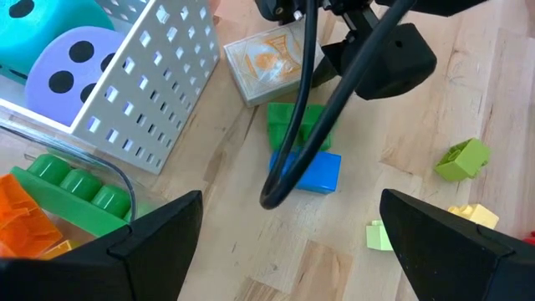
gripper has to go right for the green brick at (466, 157)? (Y/N)
Y
how much to nudge the hand left or right for the blue plastic brick at (318, 181)
(Unit: cm)
3.0 centimetres right
Fingertips: closer than 10 centimetres to the yellow brick at (474, 212)? (Y/N)
N
What planar nudge makes the fingers point straight at the white perforated metal basket at (135, 113), in cm?
10.1 centimetres left and 1.8 centimetres up
gripper pushed 24 centimetres where it points... still short of the blue plastic brick at (318, 181)? (Y/N)
N
